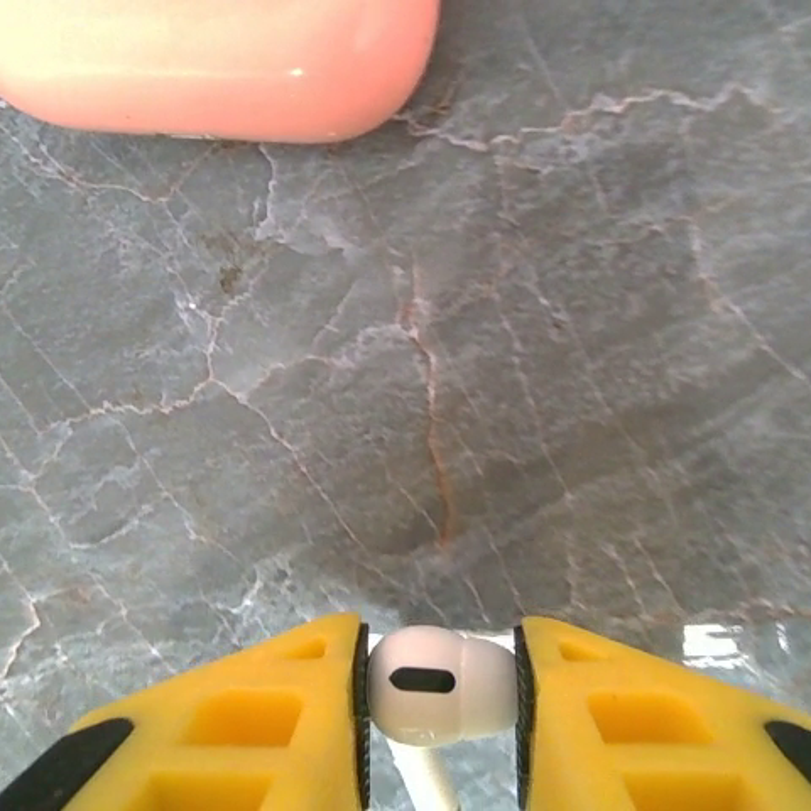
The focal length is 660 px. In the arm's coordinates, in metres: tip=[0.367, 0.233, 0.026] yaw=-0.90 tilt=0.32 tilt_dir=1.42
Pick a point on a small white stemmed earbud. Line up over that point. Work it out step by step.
Small white stemmed earbud: at (436, 680)
Going straight down, the gripper lands at: (448, 648)
Error right in the image: about 0.001 m
Error up in the image: about 0.001 m
Image right, in the arm's axes = (cos(yaw), sin(yaw)) = (cos(-0.90), sin(-0.90)) = (0.622, -0.783)
Image up, in the arm's axes = (-sin(yaw), cos(yaw)) = (0.783, 0.622)
Move = error right * image right + error up * image up = 0.001 * (0.622, -0.783) + 0.001 * (0.783, 0.622) = (0.001, 0.000) m
Goal = tip + move = (0.367, 0.233) + (0.001, 0.000) = (0.368, 0.233) m
Distance to move = sqrt(0.001^2 + 0.000^2) = 0.001 m
Lined up to begin with (within 0.02 m)? 0.001 < 0.02, so yes
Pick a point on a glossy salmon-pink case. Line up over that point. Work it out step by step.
Glossy salmon-pink case: at (195, 59)
Going straight down, the gripper lands at: (448, 648)
Error right in the image: about -0.025 m
Error up in the image: about 0.075 m
Image right, in the arm's axes = (cos(yaw), sin(yaw)) = (cos(-0.90), sin(-0.90)) = (0.622, -0.783)
Image up, in the arm's axes = (-sin(yaw), cos(yaw)) = (0.783, 0.622)
Move = error right * image right + error up * image up = -0.025 * (0.622, -0.783) + 0.075 * (0.783, 0.622) = (0.043, 0.066) m
Goal = tip + move = (0.367, 0.233) + (0.043, 0.066) = (0.410, 0.299) m
Distance to move = sqrt(0.043^2 + 0.066^2) = 0.079 m
Lined up to begin with (within 0.02 m)? 0.079 >= 0.02, so no
